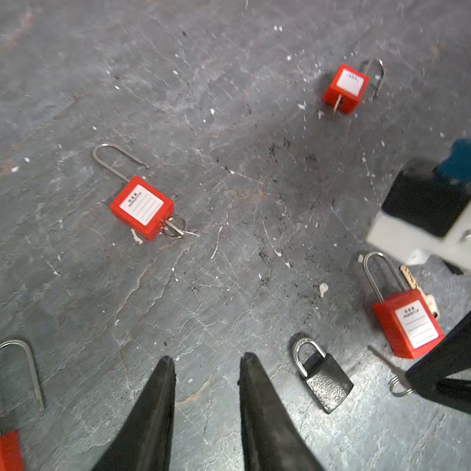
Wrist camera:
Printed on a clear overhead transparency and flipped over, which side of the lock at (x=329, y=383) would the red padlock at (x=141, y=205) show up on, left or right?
right
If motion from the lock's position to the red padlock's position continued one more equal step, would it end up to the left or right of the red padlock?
left
